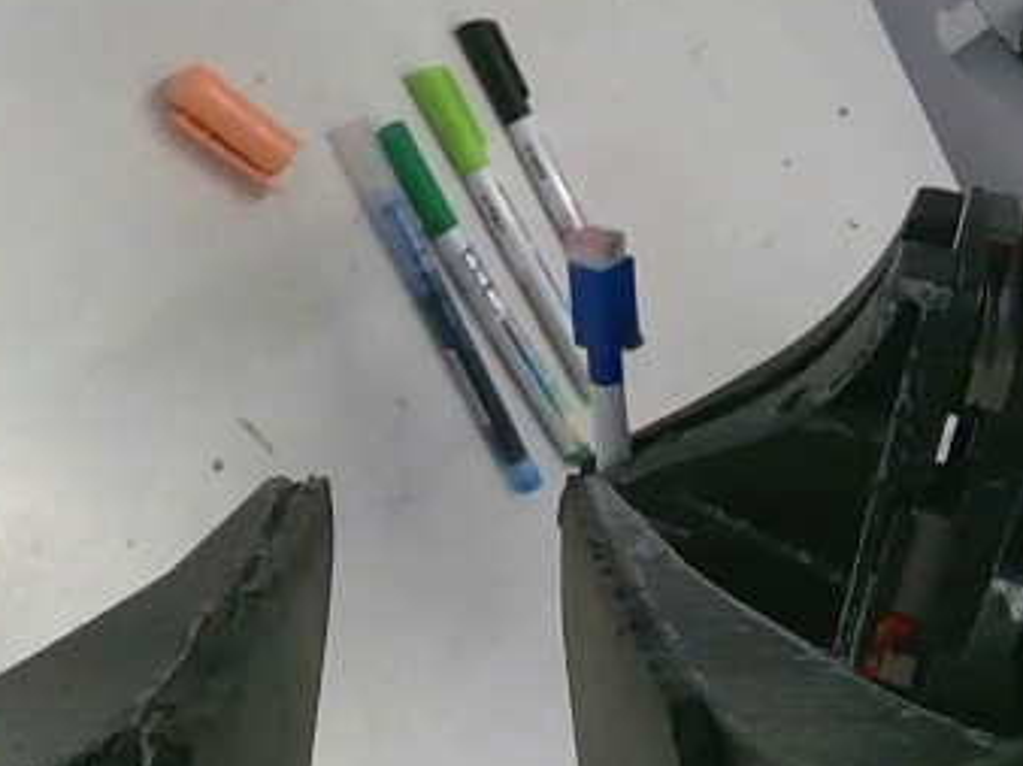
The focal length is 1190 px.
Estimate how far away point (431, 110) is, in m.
0.43
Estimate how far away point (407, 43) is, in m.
0.43
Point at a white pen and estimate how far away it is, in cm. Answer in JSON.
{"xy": [431, 86], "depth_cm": 42.4}
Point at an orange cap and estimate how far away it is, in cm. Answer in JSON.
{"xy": [210, 110], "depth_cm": 35.1}
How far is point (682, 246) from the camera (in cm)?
51.0
